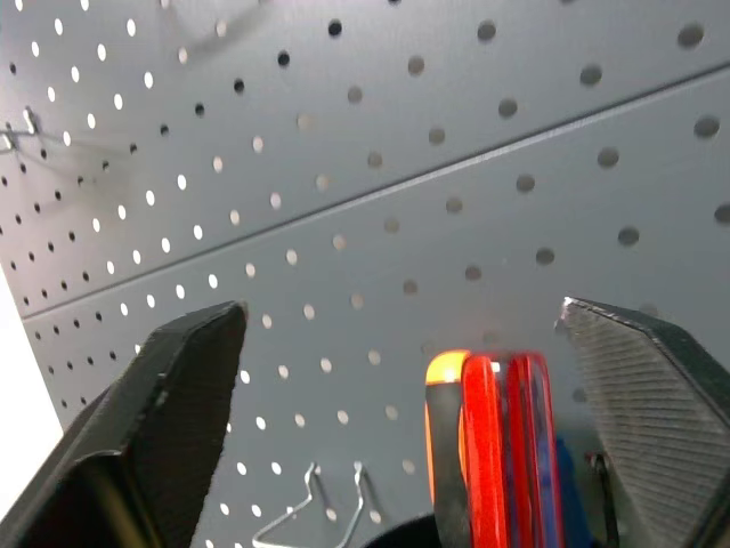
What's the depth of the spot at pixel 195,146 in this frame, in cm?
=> 23.2 centimetres.
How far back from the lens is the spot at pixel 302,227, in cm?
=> 21.3 centimetres.
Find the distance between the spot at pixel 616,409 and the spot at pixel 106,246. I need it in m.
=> 0.288 metres.
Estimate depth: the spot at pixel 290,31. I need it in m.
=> 0.195 metres.
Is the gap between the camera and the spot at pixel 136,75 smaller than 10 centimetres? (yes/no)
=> No.
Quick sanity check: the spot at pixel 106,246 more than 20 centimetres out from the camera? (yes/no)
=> Yes.
